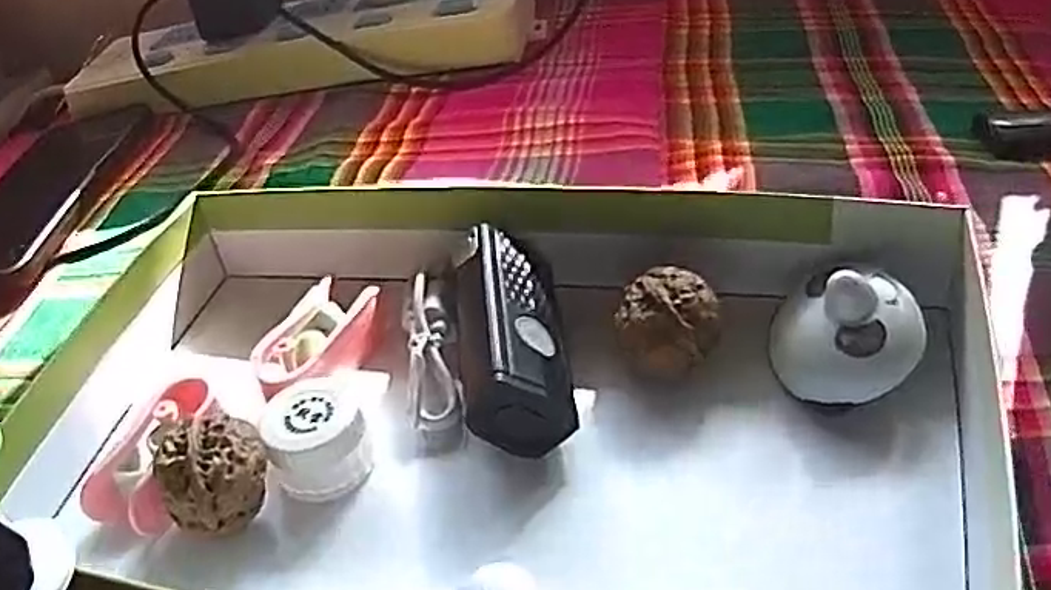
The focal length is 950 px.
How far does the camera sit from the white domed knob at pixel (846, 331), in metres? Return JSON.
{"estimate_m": 0.225}

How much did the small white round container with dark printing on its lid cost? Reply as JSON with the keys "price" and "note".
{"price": null, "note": "The photo doesn't show what it cost."}

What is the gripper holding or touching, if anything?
nothing that can be seen

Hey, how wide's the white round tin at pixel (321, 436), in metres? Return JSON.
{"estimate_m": 0.025}

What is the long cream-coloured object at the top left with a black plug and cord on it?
a power strip

